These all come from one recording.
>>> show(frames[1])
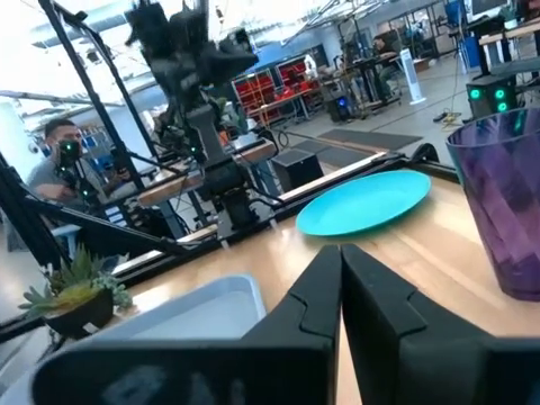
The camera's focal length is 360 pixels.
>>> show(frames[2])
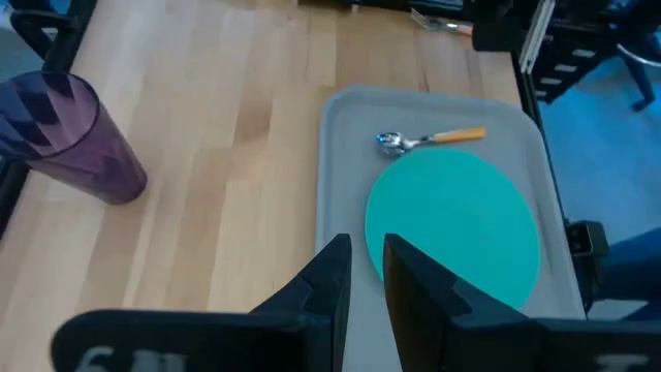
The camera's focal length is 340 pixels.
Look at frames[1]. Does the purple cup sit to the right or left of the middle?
Right
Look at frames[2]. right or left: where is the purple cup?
Left
